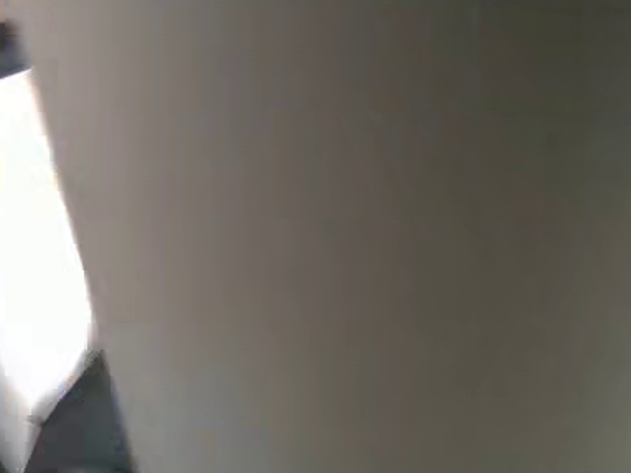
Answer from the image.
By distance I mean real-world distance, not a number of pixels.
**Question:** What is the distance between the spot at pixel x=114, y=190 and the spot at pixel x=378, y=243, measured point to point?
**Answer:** 0.8 in.

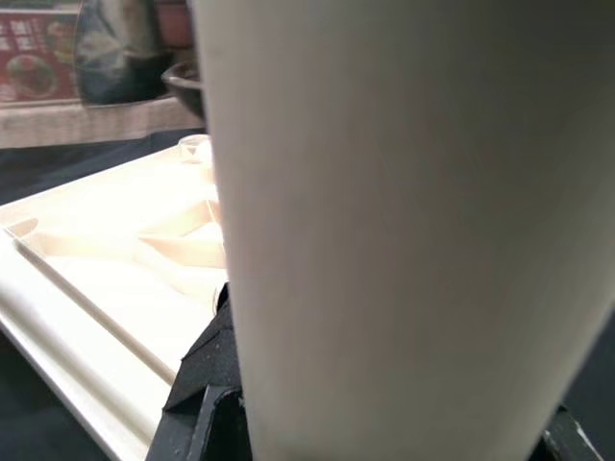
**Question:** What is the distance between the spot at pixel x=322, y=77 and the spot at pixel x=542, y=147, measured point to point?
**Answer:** 1.0 in.

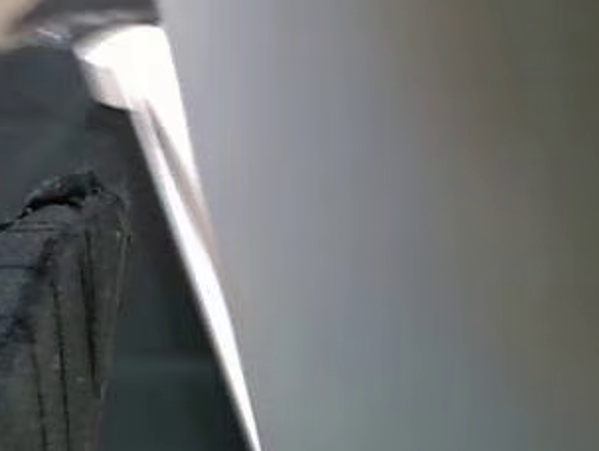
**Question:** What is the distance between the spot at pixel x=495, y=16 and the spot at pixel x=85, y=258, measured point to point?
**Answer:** 2.2 in.

